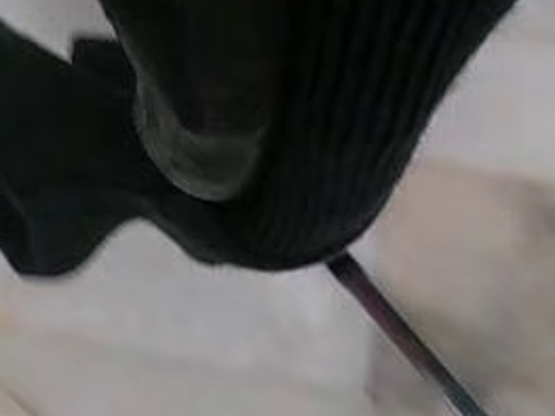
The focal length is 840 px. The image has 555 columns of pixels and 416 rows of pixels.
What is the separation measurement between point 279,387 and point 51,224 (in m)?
0.608

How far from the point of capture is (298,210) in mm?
88

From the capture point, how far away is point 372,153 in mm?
78

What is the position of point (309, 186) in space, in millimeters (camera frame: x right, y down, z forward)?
(3, -2, 84)

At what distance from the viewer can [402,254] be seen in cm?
72.7

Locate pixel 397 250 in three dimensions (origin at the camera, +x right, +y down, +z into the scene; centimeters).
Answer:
(10.2, 3.6, 72.6)

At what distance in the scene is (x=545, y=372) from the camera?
2.610ft

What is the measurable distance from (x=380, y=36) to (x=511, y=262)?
71.7 centimetres

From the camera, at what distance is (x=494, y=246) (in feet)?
2.448

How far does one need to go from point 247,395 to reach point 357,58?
2.280 feet

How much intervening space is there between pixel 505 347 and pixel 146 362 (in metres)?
0.326

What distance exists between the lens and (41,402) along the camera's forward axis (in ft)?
2.335

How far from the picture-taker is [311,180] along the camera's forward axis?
8.3 centimetres

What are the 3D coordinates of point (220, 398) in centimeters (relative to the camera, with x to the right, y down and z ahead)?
(-5.1, 16.7, 73.7)

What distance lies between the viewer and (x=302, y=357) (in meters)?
0.738

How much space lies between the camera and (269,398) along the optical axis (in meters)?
0.745
